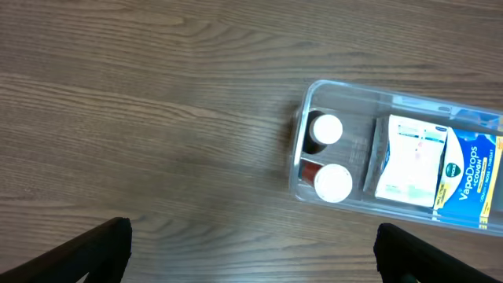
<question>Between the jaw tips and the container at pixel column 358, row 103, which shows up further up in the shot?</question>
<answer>The container at pixel column 358, row 103 is further up in the shot.</answer>
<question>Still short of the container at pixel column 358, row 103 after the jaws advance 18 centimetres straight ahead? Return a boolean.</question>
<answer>True</answer>
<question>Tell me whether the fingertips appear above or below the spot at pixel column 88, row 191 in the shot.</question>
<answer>The fingertips appear below the spot at pixel column 88, row 191 in the shot.</answer>
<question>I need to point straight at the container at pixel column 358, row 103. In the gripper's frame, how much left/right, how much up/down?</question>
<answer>Shift 15.5 centimetres right and 4.0 centimetres down.</answer>
